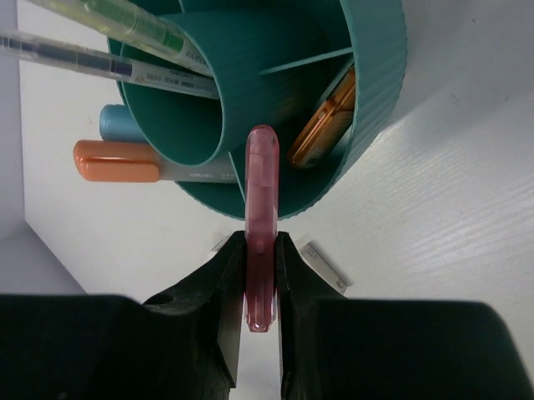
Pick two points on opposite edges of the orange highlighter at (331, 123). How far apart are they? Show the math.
Real size ~ 2.0 cm
Opposite edges: (316, 112), (344, 133)
Apparent size = sqrt((344 - 316)**2 + (133 - 112)**2) = 35 px
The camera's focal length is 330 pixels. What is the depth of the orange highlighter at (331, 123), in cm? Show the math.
Depth = focal length * real size / apparent size = 330 * 2.0 / 35 = 18.9 cm
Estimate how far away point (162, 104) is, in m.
0.161
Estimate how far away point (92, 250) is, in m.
0.646
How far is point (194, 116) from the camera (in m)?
0.170
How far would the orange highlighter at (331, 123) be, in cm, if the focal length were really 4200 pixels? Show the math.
Depth = focal length * real size / apparent size = 4200 * 2.0 / 35 = 240.0 cm
